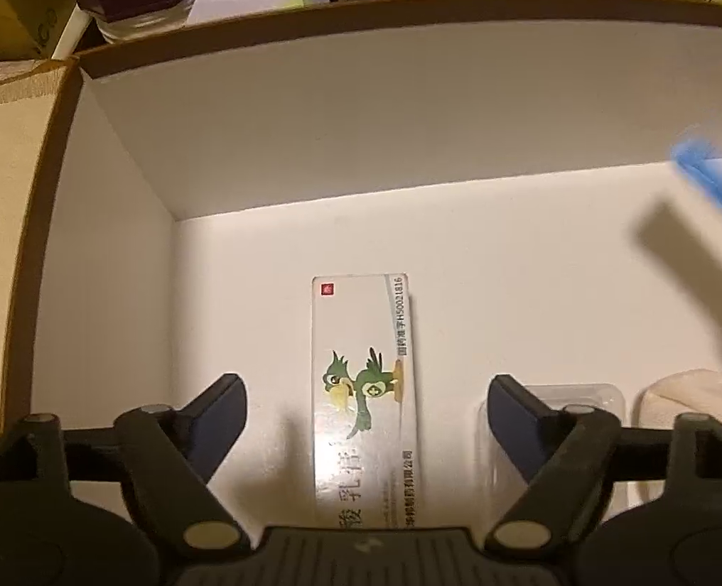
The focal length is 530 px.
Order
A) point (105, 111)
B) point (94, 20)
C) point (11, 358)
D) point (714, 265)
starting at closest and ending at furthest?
point (11, 358), point (105, 111), point (714, 265), point (94, 20)

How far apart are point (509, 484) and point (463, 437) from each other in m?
0.028

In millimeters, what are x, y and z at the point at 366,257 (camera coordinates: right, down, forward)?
(2, -17, 246)

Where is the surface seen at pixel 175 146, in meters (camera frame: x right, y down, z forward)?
(-0.077, -0.059, 0.204)

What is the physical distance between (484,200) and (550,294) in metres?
0.057

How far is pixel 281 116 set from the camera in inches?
7.75

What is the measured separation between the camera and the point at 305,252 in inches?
9.79

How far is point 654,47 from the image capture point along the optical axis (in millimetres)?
175

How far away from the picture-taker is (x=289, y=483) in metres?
0.210

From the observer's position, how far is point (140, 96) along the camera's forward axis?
0.173m

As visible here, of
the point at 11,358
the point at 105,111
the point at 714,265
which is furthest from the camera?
the point at 714,265

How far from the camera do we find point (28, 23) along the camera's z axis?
2.350ft

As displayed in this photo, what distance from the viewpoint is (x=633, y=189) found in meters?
0.253

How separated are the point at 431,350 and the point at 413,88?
110 millimetres

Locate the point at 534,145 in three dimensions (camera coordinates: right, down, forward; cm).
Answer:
(8.2, -6.9, 23.5)

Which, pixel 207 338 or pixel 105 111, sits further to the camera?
pixel 207 338

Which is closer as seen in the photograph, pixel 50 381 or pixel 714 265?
pixel 50 381

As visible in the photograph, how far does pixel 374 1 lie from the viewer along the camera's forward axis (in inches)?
6.07

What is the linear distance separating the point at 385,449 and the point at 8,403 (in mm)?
127

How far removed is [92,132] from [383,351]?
0.136 m

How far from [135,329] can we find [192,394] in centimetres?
4.6

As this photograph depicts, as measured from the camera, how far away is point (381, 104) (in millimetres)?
198

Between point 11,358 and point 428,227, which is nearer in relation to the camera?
point 11,358
